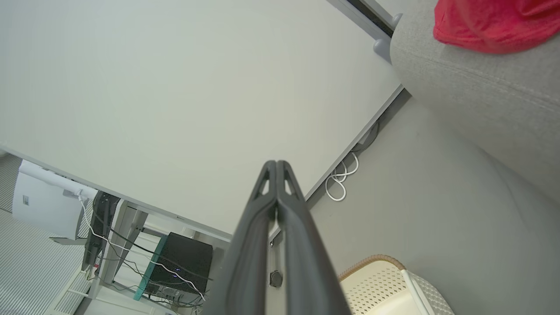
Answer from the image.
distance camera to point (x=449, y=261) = 43.4 cm
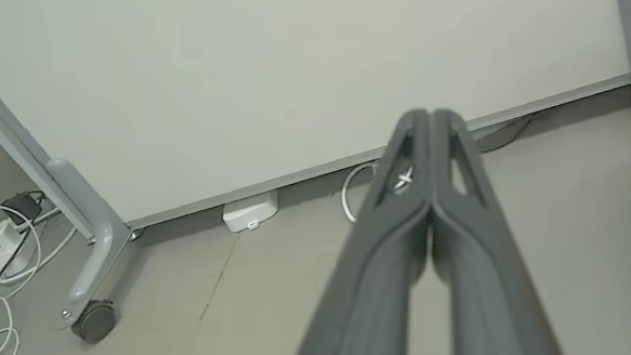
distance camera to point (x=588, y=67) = 71.5 cm
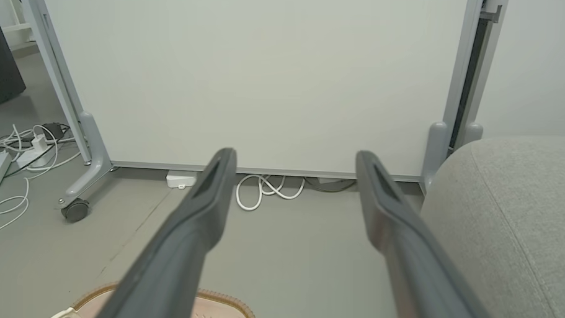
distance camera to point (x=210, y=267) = 69.3 cm
